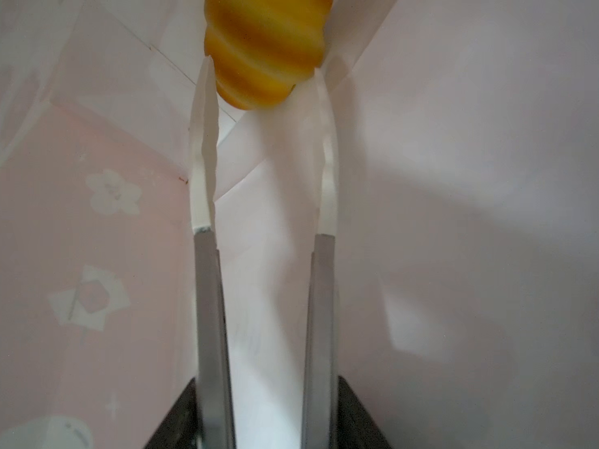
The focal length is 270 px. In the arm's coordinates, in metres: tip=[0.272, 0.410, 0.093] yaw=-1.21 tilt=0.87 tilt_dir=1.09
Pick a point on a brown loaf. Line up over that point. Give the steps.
Brown loaf: pixel (262, 36)
Where the gripper would land: (262, 390)
Offset right in the picture ≈ -0.013 m
Offset up in the picture ≈ 0.148 m
Picture right, in the arm's axes = (cos(yaw), sin(yaw)) = (cos(-1.21), sin(-1.21)) = (0.353, -0.936)
Picture up, in the arm's axes = (-sin(yaw), cos(yaw)) = (0.936, 0.353)
Move = offset right × picture right + offset up × picture up = -0.013 × (0.353, -0.936) + 0.148 × (0.936, 0.353) = (0.134, 0.064) m
New position = tip + move = (0.272, 0.410) + (0.134, 0.064) = (0.406, 0.474) m
Length of the move = √(0.134² + 0.064²) = 0.148 m
Lined up before the move (within 0.02 m)? 0.148 ≥ 0.02, so no
